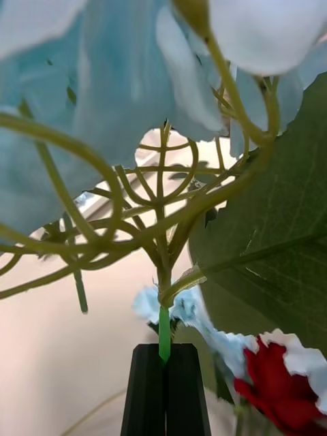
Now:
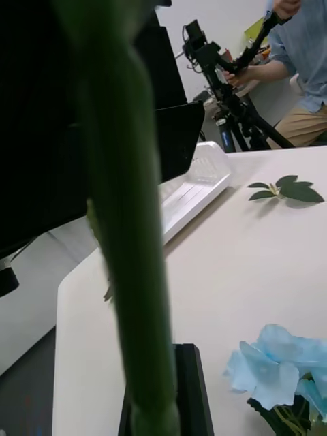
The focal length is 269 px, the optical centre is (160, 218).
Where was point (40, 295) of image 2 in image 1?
out of view
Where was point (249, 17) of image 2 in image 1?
out of view
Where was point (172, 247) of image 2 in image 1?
[102, 213]
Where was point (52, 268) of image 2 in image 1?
out of view
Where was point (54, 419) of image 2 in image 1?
out of view
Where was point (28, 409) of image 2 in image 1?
out of view
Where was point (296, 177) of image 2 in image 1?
[207, 163]
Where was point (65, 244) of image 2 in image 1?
out of view
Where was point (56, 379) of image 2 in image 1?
out of view
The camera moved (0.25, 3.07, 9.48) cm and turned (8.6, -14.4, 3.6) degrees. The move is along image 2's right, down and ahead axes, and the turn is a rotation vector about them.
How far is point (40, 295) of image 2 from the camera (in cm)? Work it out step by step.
In image 1: out of view, so can't triangulate
Depth: about 226.4 cm
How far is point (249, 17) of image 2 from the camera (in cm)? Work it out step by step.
In image 1: out of view, so can't triangulate
Depth: about 224.0 cm
